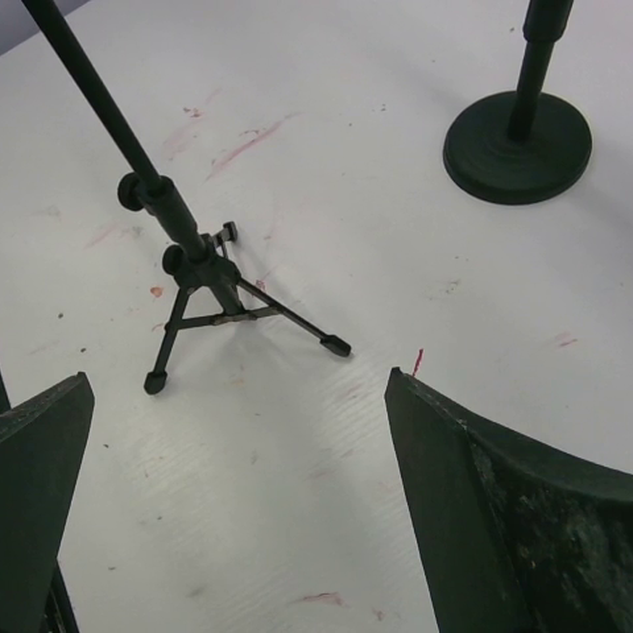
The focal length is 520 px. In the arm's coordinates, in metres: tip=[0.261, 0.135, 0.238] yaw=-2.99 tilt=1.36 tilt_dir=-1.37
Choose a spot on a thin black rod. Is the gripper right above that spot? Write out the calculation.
Thin black rod: pixel (538, 52)
Going straight down, the gripper lands at: (330, 502)
Offset right in the image: about 0.169 m
Offset up in the image: about 0.259 m
Image right, in the arm's axes = (cos(yaw), sin(yaw)) = (cos(-2.99), sin(-2.99)) = (-0.989, -0.151)
Image up, in the arm's axes = (-sin(yaw), cos(yaw)) = (0.151, -0.989)
Move = offset right * image right + offset up * image up = 0.169 * (-0.989, -0.151) + 0.259 * (0.151, -0.989) = (-0.128, -0.282) m
Target = tip + move = (0.261, 0.135) + (-0.128, -0.282) = (0.133, -0.147) m
Length of the move = sqrt((-0.128)^2 + (-0.282)^2) = 0.310 m
Lined up (within 0.02 m)? 0.310 >= 0.02, so no
